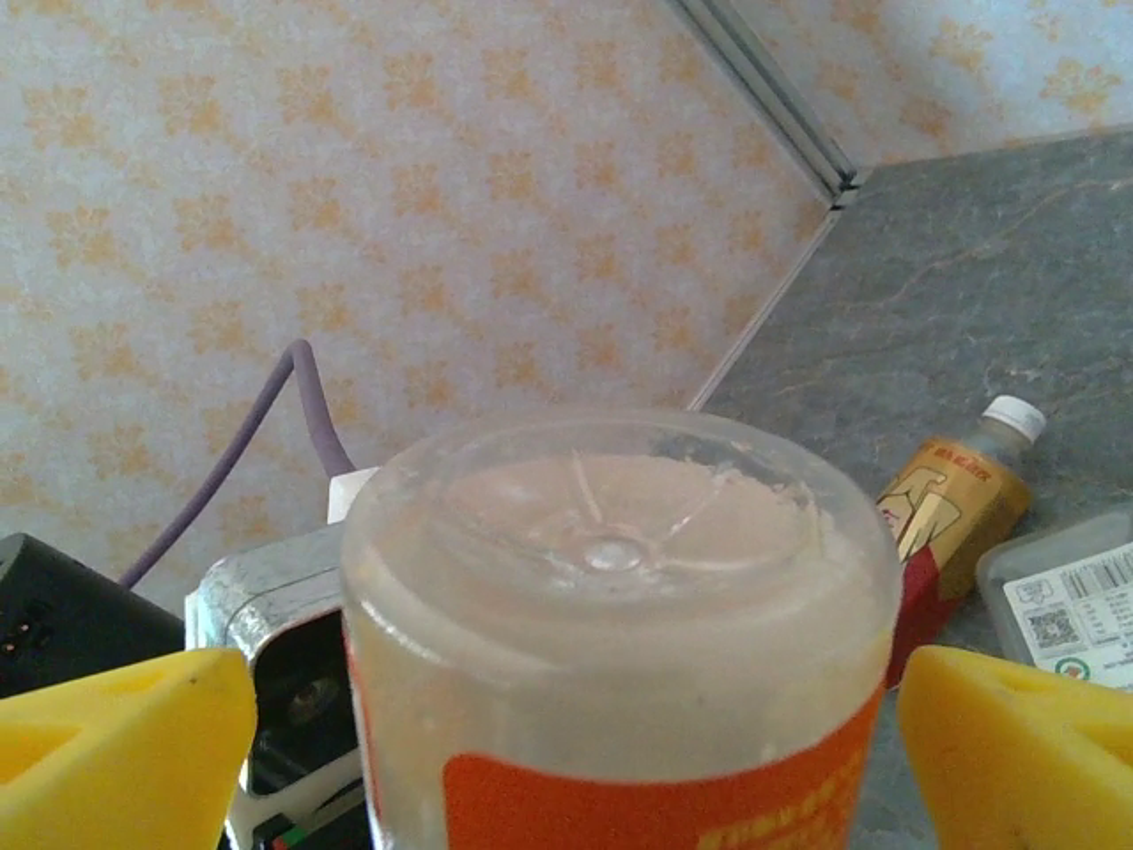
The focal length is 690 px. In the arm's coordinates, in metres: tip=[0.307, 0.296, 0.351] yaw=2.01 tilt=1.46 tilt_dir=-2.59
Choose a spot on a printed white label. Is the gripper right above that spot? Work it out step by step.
Printed white label: pixel (1071, 610)
Where the gripper would land: below the image
Gap right in the image ≈ 0.042 m
Gap up in the image ≈ 0.149 m
Image right, in the arm's axes = (cos(yaw), sin(yaw)) = (cos(2.01), sin(2.01)) = (-0.425, 0.905)
Image up, in the arm's axes = (-sin(yaw), cos(yaw)) = (-0.905, -0.425)
Move = gap right * image right + gap up * image up = 0.042 * (-0.425, 0.905) + 0.149 * (-0.905, -0.425) = (-0.153, -0.025) m
Goal = tip + move = (0.307, 0.296) + (-0.153, -0.025) = (0.154, 0.271) m
Length of the move = sqrt((-0.153)^2 + (-0.025)^2) = 0.155 m
Lined up (within 0.02 m)? 0.155 >= 0.02, so no
